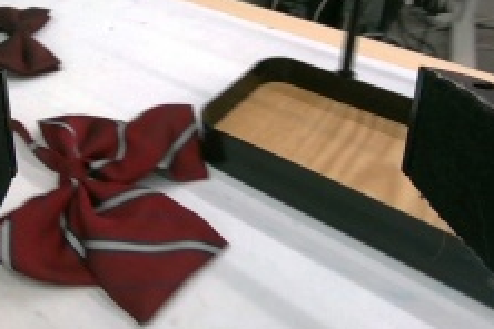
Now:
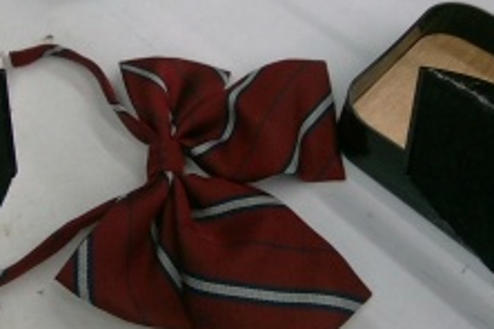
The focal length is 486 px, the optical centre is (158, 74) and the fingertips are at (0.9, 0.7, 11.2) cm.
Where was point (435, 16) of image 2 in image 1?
[264, 69]
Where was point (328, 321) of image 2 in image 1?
[192, 259]
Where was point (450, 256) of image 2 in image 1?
[286, 216]
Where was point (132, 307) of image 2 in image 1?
[45, 271]
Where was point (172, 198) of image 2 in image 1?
[76, 196]
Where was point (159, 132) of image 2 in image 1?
[66, 156]
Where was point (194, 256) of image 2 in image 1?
[93, 229]
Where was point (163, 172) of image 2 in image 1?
[70, 179]
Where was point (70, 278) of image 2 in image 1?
out of view
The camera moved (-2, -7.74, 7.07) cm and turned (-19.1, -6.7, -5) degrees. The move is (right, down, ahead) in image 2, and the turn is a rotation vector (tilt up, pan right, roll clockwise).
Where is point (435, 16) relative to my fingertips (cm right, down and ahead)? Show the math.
Same point in image 1: (264, 69)
Lens distortion: small
Without the rotation = (264, 69) rotated by (19.1, 6.7, 5) degrees = (342, -90)
Shift in y = -90 - 16 = -106 px
Pixels from centre = -90 - 74 = -164 px
Depth = (focal length × move down - pixels from centre × move ahead) / shift = (486 × (-7.74) - (-164) × 7.07) / (-106) = (-3761.64 - (-1159.48)) / (-106) = -2602.16 / (-106) = 24.5 cm
Right of the camera = (x - centre x) × depth / focal length = (435 - 158) × 24.5 / 486 = 14.0 cm
Down from the camera = (y - centre y) × depth / focal length = (16 - 74) × 24.5 / 486 = -2.9 cm
From the fingertips = (right, down, depth) - fingertips = (14.0, -2.9, 24.5) - (0.9, 0.7, 11.2) = (13.1, -3.6, 13.3) cm
Between the fingers? no
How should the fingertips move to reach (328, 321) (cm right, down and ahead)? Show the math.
Same point in image 1: (192, 259)
Lens distortion: small
Without the rotation = (192, 259) rotated by (19.1, 6.7, 5) degrees = (237, 95)
Shift in y = 95 - 321 = -226 px
Pixels from centre = 95 - 74 = 21 px
Depth = (focal length × move down - pixels from centre × move ahead) / shift = (486 × (-7.74) - 21 × 7.07) / (-226) = (-3761.64 - 148.47) / (-226) = -3910.11 / (-226) = 17.3 cm
Right of the camera = (x - centre x) × depth / focal length = (328 - 158) × 17.3 / 486 = 6.1 cm
Down from the camera = (y - centre y) × depth / focal length = (321 - 74) × 17.3 / 486 = 8.8 cm
From the fingertips = (right, down, depth) - fingertips = (6.1, 8.8, 17.3) - (0.9, 0.7, 11.2) = (5.2, 8.1, 6.1) cm
Between the fingers? no
